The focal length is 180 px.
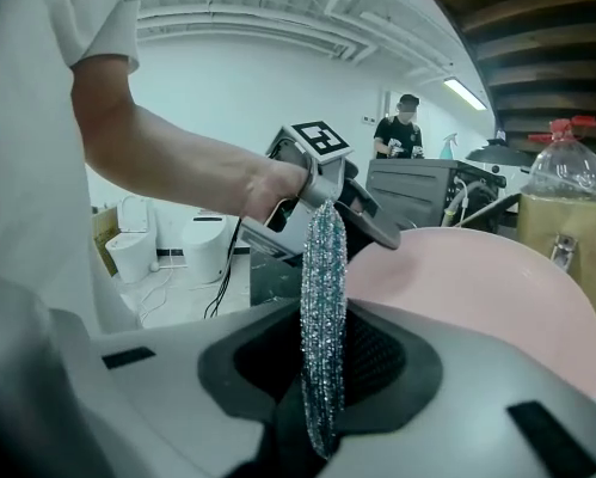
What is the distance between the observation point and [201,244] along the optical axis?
1450 millimetres

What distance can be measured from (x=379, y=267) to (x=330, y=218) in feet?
0.423

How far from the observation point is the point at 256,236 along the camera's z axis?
0.491 feet

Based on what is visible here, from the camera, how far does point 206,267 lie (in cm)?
157.0

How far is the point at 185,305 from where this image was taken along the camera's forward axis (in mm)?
1418

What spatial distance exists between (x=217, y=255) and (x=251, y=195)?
1.604 meters

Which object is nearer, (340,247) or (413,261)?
(340,247)

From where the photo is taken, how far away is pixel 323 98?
1741 mm

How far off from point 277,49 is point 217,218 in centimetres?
200.0

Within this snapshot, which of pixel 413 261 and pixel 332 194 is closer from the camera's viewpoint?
pixel 332 194

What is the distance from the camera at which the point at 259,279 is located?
1.112 ft

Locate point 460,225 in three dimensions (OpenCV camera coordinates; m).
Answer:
(0.406, -0.022, 0.348)

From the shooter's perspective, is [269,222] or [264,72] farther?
[264,72]

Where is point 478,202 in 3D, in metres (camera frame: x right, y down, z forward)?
(0.736, -0.126, 0.517)

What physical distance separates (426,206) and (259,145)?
72.46 inches

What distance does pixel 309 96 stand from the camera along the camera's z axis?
5.610ft

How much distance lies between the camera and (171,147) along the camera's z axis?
0.470 ft

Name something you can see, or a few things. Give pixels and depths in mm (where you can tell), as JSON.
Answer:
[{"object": "person", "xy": [397, 132]}, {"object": "clear plastic bottle", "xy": [564, 167]}, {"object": "scrubber", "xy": [323, 293], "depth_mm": 88}]
